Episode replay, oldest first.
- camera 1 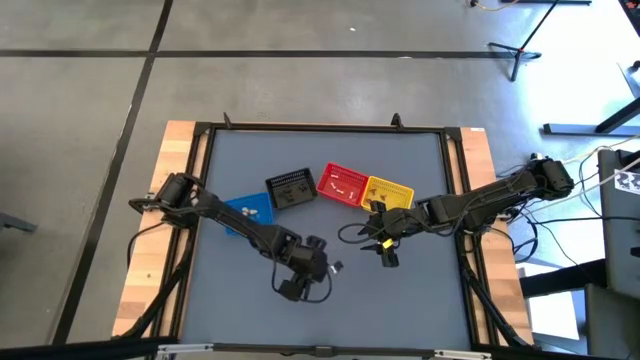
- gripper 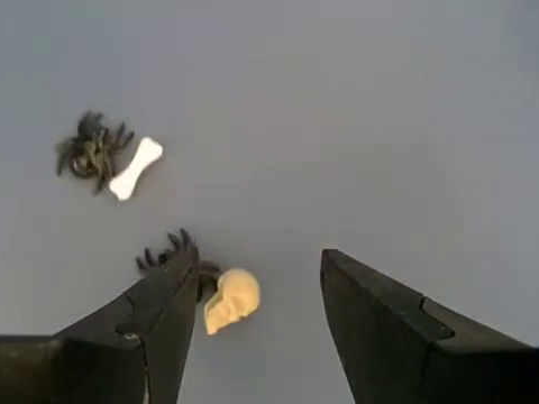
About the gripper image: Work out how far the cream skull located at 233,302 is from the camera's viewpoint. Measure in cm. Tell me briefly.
The depth is 12.3 centimeters.
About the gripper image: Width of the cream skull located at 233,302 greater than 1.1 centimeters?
Yes
